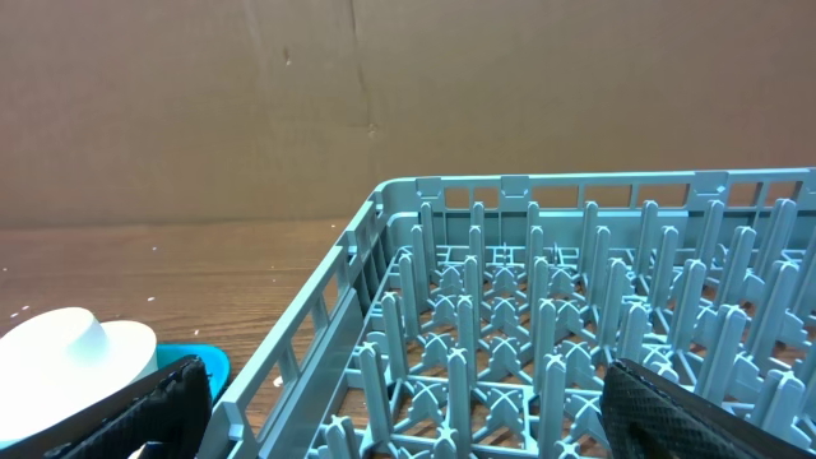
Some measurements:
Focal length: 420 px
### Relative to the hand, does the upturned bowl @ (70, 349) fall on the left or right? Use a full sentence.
To bring the tool in line with the upturned bowl @ (70, 349), nudge it left.

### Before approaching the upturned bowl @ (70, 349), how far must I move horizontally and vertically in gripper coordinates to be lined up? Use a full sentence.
It's 23.4 centimeters to the left and 12.5 centimeters down in the gripper's frame.

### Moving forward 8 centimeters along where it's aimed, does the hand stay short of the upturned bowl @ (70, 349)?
yes

